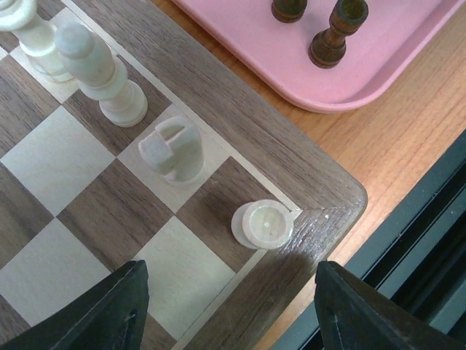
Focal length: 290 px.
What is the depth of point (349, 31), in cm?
11.4
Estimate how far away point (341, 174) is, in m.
0.109
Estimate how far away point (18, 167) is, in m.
0.104
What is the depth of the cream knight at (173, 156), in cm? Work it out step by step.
True size ≈ 1.5 cm
Edge pixels: (156, 172), (200, 132)
Size in pixels = √((200 − 156)² + (172 − 132)²) = 59 px
Distance from the camera = focal length × true size ÷ size in pixels = 290 × 1.5 ÷ 59 = 7.4 cm
